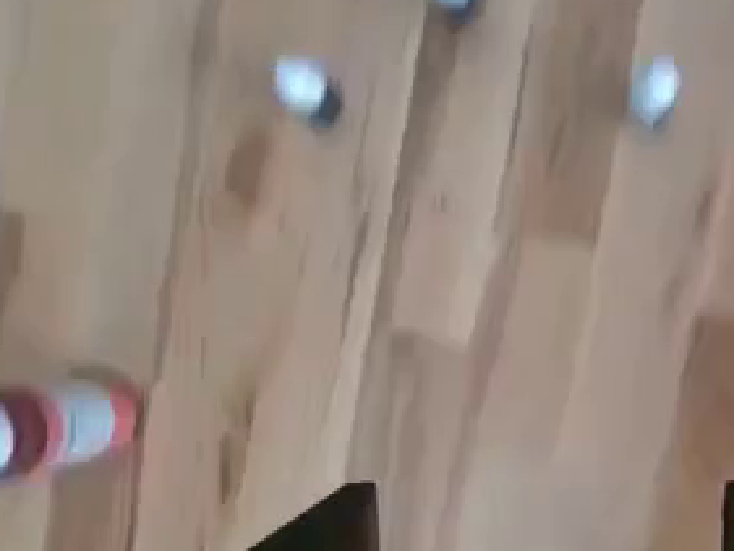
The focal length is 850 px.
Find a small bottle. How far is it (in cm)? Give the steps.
Location: (22, 432)
Endpoints: (4, 389), (22, 476)
Span in pixels = √((22 - 4)² + (476 - 389)²) = 89 px
Real span ≈ 3.2 cm
Distance = focal length × real span / span in pixels = 850 × 3.2 / 89 = 30.6 cm
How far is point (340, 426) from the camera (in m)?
0.36
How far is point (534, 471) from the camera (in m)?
0.35
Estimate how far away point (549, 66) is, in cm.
34.8
